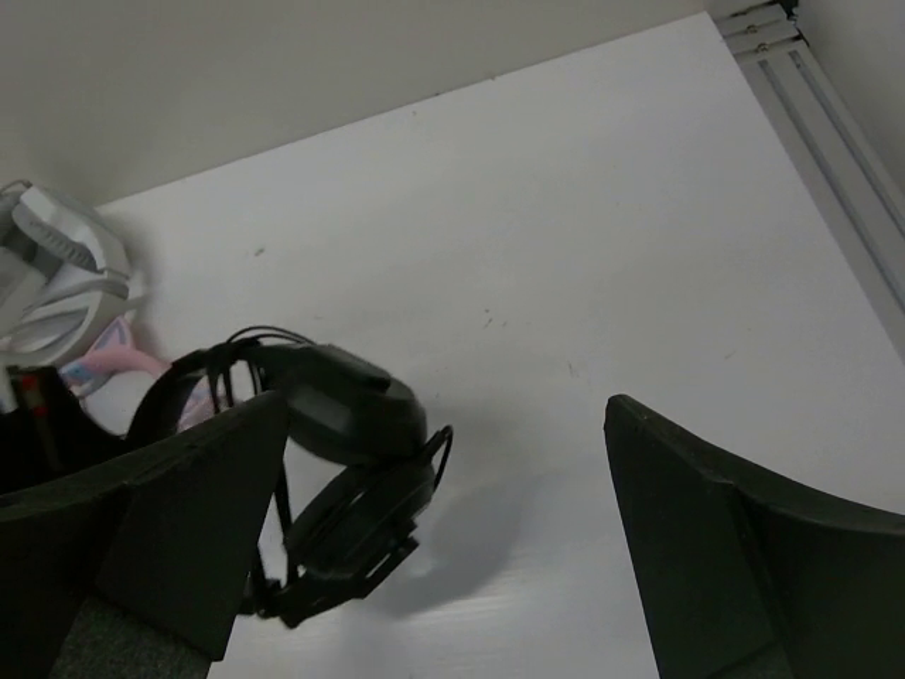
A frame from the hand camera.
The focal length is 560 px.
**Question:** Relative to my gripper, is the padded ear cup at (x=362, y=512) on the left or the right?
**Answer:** left

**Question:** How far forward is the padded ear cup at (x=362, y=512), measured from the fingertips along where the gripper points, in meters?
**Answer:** 0.028

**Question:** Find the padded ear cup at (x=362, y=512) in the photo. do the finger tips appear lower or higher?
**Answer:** higher

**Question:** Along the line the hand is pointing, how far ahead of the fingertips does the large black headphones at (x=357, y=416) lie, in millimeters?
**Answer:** 64

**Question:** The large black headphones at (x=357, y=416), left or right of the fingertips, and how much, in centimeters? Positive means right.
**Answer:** -4.8

